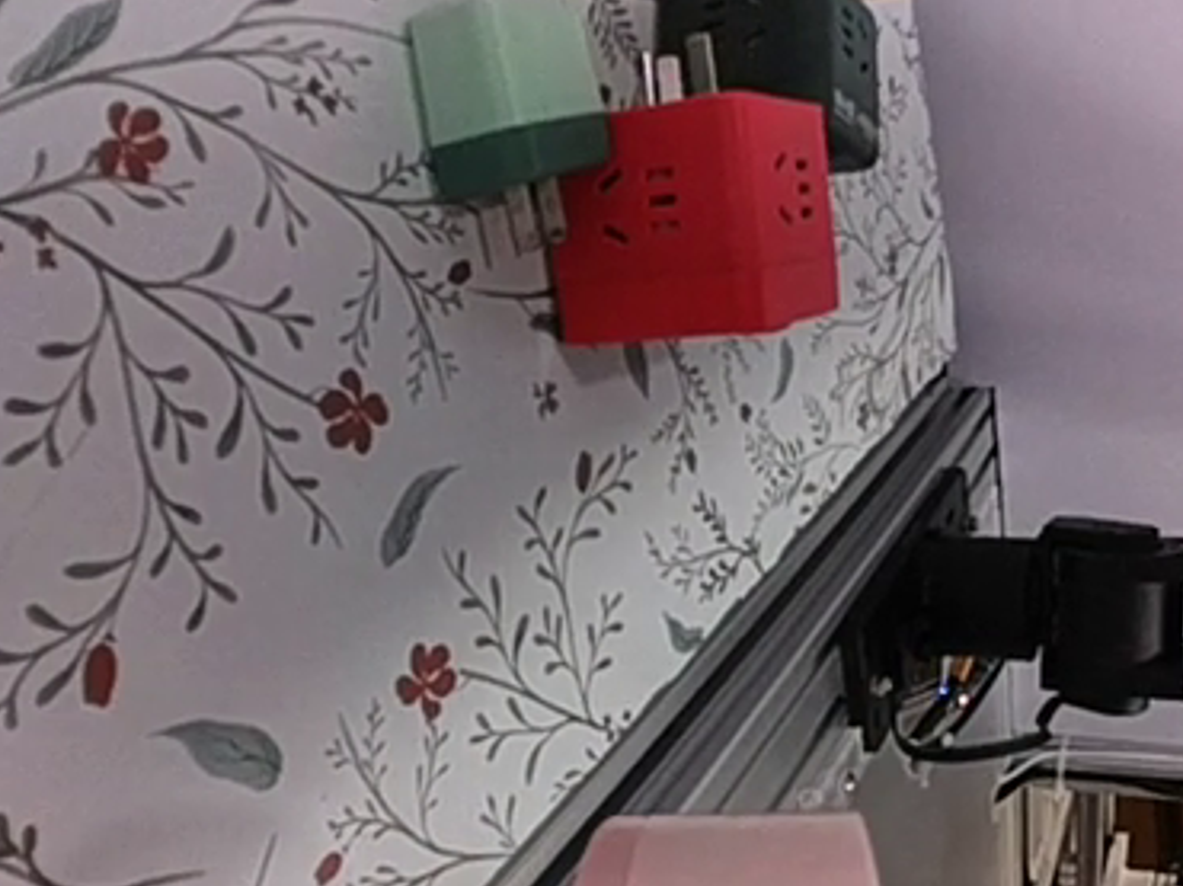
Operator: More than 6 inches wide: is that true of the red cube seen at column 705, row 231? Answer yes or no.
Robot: No
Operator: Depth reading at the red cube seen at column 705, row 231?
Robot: 10.0 inches
